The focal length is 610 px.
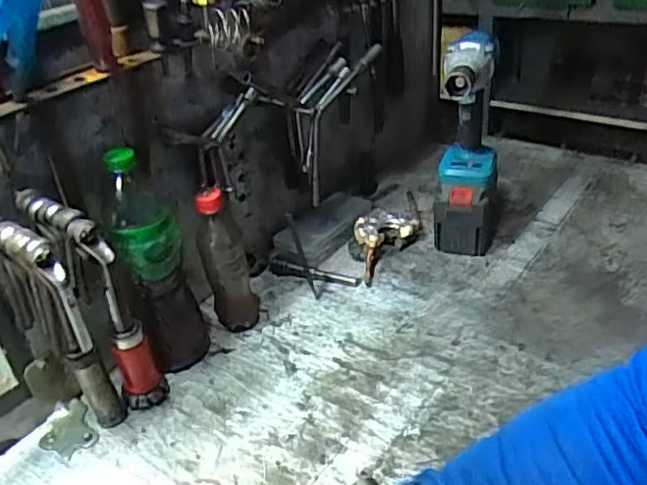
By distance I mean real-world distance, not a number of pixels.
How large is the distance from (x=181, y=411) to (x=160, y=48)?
15.33 inches

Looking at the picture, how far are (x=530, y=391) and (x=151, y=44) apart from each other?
53.7 centimetres

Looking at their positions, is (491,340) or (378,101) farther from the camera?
(378,101)

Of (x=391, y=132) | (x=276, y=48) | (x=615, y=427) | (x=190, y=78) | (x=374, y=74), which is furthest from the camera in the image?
(x=391, y=132)

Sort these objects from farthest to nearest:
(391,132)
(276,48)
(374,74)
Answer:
(391,132) > (374,74) > (276,48)

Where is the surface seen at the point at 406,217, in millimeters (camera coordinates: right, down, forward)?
(123, -37, 892)

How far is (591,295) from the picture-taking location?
2.515 ft

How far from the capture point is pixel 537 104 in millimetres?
1797

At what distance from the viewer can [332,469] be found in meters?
0.597

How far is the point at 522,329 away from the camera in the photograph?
2.391 ft

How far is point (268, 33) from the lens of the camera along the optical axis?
2.489 feet

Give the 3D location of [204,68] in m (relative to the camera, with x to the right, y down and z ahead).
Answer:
(-0.135, -0.199, 0.698)

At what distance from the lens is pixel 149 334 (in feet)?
2.280

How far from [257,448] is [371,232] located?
0.354m

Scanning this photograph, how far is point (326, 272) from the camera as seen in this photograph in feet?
2.801

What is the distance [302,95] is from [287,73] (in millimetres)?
44

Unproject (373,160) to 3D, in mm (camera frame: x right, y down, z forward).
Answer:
(89, -145, 1073)

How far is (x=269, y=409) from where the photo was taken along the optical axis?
0.669 metres

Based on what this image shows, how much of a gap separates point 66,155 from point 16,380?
0.796 ft

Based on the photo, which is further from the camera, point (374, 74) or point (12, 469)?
point (374, 74)

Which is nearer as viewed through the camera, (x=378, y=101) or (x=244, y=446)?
(x=244, y=446)

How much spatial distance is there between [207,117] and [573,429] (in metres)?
0.538

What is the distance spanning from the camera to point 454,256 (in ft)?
2.825
